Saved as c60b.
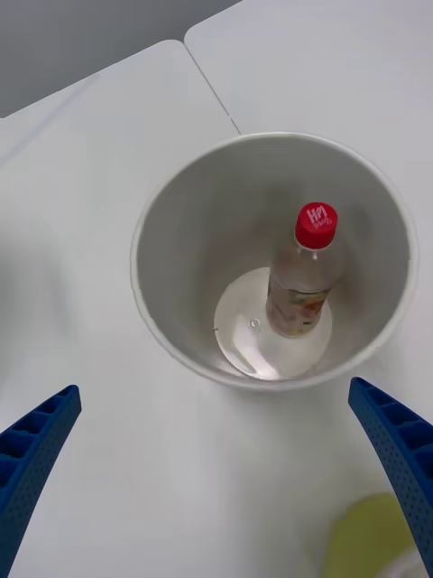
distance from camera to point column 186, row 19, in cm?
76.5 cm.
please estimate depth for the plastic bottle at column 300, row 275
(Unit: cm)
29.8 cm.
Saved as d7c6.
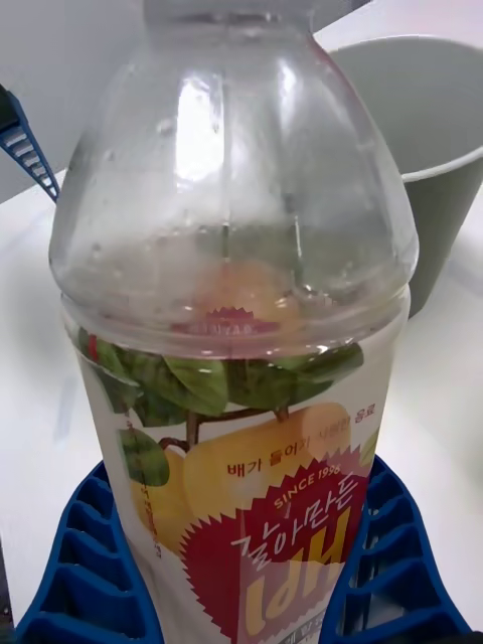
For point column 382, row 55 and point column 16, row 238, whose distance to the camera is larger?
Point column 16, row 238.
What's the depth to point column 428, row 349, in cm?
42.6 cm.
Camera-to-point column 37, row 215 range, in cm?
71.4 cm.
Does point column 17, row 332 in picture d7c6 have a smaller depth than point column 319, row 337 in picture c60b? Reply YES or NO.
NO.
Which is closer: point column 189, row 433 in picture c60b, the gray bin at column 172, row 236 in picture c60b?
The gray bin at column 172, row 236 in picture c60b.
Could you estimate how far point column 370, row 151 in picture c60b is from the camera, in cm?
52.8 cm.
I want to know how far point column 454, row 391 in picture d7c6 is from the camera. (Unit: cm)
39.6 cm.
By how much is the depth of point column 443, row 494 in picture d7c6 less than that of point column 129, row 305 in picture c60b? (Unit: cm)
16.3 cm.
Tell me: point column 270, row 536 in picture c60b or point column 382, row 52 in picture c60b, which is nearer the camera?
Point column 270, row 536 in picture c60b.
